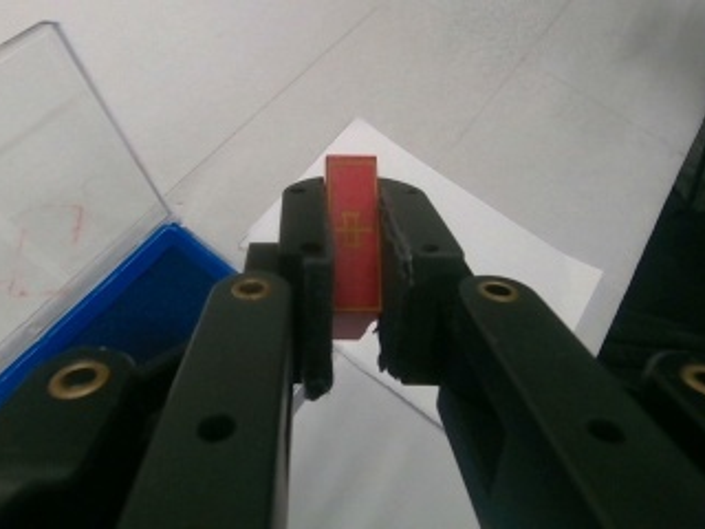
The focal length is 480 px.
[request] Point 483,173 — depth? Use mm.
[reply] 256 millimeters.
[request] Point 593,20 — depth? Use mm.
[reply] 332 millimeters.
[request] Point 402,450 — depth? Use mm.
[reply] 187 millimeters.
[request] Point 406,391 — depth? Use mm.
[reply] 197 millimeters.
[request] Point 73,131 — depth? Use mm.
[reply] 223 millimeters.
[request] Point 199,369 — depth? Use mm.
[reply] 61 millimeters.
